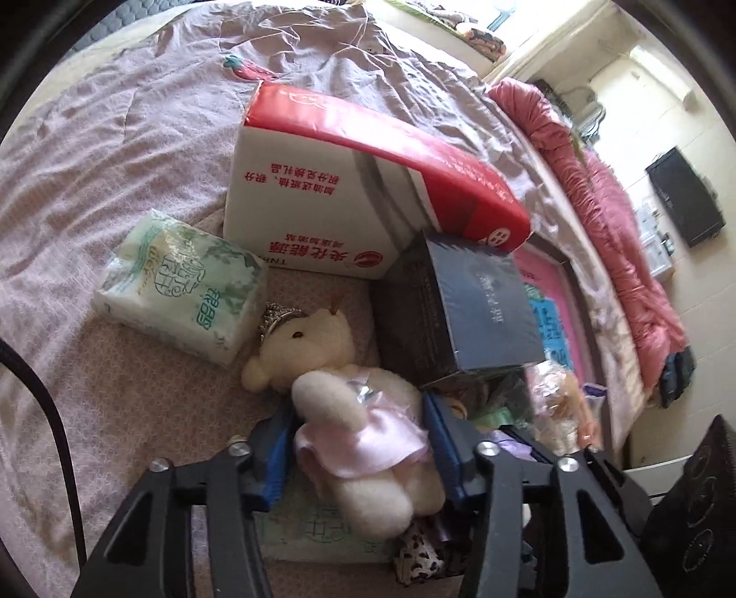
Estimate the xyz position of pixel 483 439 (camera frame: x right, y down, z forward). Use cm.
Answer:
(4.0, 4.0, 8.4)

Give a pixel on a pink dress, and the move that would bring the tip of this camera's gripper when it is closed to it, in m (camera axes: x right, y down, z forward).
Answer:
(376, 446), offset (0.004, 0.006, -0.045)

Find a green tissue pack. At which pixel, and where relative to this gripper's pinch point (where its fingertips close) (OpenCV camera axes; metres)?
[184, 285], offset (-0.073, -0.049, -0.033)

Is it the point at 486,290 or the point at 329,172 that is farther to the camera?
the point at 486,290

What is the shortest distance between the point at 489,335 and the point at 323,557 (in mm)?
123

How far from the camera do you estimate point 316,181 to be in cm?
10.3

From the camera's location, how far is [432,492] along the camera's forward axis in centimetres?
8.9

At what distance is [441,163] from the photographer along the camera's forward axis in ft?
0.406

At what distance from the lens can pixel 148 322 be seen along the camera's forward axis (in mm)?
89

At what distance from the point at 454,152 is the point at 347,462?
171 mm

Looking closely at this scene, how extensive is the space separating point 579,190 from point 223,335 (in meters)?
1.023

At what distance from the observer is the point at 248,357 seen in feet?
0.409

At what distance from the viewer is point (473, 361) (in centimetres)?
11.3

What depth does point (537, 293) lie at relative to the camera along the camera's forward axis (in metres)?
0.273

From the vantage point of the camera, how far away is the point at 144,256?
0.094 m

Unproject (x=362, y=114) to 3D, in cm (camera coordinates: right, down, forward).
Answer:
(-0.2, -10.2, 11.2)

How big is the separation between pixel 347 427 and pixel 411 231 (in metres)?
0.099

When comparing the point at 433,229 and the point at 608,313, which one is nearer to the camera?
the point at 433,229

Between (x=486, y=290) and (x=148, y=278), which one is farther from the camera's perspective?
(x=486, y=290)
